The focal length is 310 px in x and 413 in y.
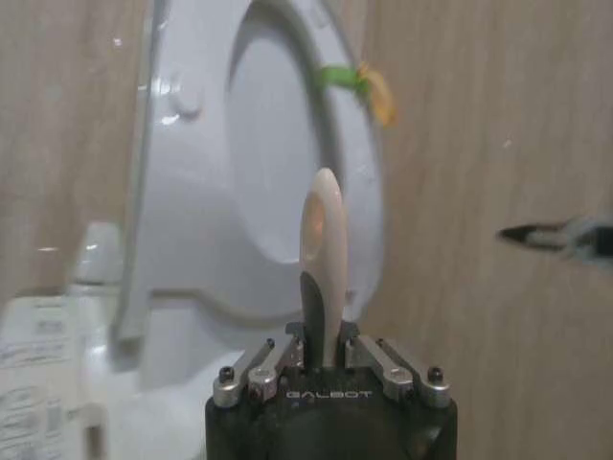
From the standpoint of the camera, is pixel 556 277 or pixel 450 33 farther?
pixel 450 33

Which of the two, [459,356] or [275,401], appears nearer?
[275,401]

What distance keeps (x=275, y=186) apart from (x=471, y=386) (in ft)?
1.810

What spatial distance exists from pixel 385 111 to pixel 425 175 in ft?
0.972

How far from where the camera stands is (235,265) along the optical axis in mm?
378

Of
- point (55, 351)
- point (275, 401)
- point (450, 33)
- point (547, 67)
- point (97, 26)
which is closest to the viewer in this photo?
point (275, 401)

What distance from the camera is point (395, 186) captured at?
85.9cm

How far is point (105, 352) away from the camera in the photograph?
1.121 feet

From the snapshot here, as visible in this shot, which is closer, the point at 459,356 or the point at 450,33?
the point at 459,356

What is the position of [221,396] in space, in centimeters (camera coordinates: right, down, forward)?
(-3.2, 4.4, 11.2)

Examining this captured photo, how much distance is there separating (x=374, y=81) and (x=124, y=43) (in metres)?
0.477

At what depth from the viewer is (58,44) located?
530mm

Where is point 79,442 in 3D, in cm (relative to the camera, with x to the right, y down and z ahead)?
(-17.1, 11.5, 23.0)

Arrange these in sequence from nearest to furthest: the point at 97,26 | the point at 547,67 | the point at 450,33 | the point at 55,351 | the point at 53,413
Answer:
the point at 53,413
the point at 55,351
the point at 97,26
the point at 547,67
the point at 450,33

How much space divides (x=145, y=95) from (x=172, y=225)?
0.327 ft

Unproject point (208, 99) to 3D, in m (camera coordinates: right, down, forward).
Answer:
(-0.113, -0.113, 0.346)

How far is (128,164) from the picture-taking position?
0.611 m

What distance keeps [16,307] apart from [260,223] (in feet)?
0.946

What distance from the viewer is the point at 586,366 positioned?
21.84 inches

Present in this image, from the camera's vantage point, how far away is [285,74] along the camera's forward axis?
1.629 ft

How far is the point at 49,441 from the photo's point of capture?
0.738 feet

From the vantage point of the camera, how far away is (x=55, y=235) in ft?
1.793

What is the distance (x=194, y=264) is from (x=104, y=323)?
13.0cm
